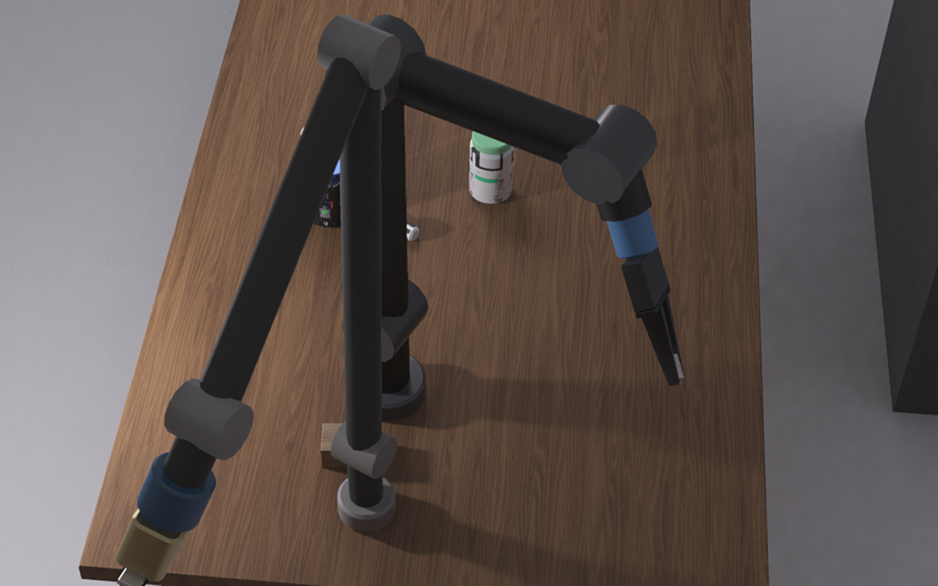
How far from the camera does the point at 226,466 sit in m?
2.311

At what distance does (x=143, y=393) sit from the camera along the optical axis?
2392 millimetres

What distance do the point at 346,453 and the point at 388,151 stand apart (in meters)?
0.384

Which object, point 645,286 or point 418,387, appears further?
point 418,387

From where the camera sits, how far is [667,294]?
2.060m

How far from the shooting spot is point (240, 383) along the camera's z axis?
1.634 meters

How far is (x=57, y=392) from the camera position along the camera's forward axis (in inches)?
131.23

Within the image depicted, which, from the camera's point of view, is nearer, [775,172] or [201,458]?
[201,458]

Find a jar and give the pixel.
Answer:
(490, 169)

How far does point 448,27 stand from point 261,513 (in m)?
1.020

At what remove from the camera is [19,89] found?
3921mm

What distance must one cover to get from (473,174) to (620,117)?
65.6 centimetres

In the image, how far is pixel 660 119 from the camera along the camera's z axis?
9.149ft

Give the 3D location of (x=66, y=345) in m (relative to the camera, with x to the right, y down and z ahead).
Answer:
(-0.784, 0.102, 3.413)

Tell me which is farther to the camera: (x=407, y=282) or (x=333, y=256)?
(x=333, y=256)

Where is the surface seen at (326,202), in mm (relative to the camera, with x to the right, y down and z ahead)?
(-209, -132, 2566)

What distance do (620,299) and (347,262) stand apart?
700mm

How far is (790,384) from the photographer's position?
337.3 cm
